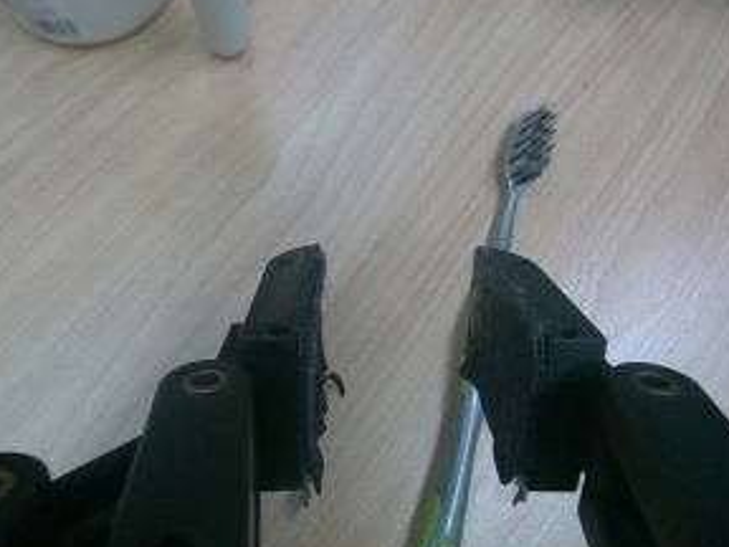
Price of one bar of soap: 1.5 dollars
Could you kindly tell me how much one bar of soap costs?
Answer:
One bar of soap costs 1.5 dollars.
The spot at [231, 297] — depth, in cm? Leave out the unit.
Answer:
18.7
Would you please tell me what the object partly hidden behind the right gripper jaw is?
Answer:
It is a toothbrush.
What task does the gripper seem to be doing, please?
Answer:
Reaching to pick up a toothbrush
How far is the toothbrush @ [502, 226] away from the spot at [175, 198], in cm? Leave out the unit.
Answer:
11.7
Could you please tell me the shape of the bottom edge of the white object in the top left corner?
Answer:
Its bottom edge is rounded.
